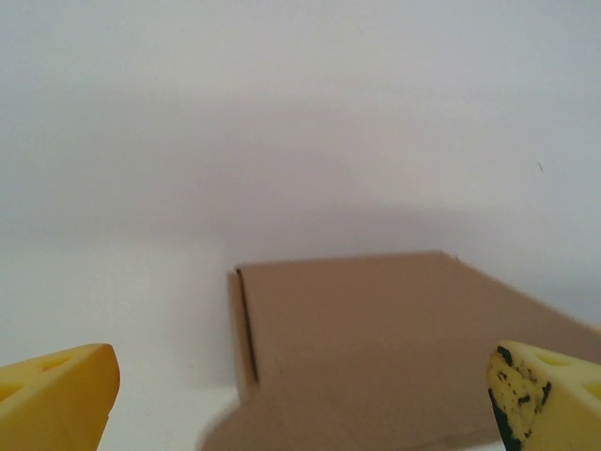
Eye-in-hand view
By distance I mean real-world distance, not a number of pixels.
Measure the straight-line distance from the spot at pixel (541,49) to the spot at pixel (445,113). They're about 160 millimeters apart.
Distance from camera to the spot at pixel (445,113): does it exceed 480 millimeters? No.
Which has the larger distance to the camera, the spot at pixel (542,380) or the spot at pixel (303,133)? I'd go with the spot at pixel (303,133).
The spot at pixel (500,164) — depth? It's 322 millimeters away.
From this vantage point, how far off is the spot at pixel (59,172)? Roughly 231 millimeters from the viewpoint.
